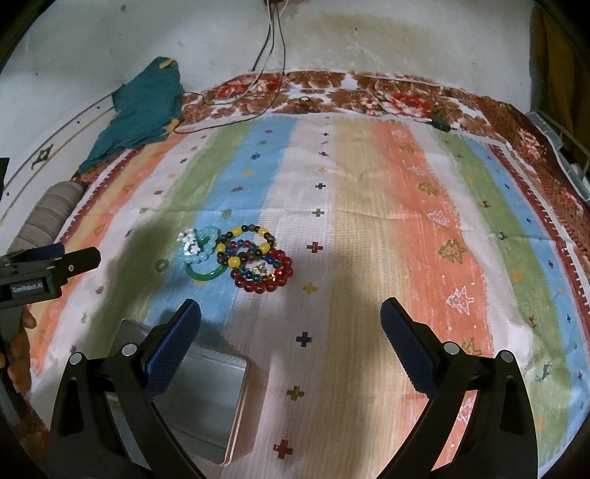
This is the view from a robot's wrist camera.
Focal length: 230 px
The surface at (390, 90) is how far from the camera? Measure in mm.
610 mm
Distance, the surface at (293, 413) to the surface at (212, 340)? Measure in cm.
11.5 cm
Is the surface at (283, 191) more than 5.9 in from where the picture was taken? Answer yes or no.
yes
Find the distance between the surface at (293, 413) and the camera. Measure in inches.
6.3 in
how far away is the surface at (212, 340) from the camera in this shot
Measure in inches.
8.6 in
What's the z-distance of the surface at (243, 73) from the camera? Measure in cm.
75.5 cm
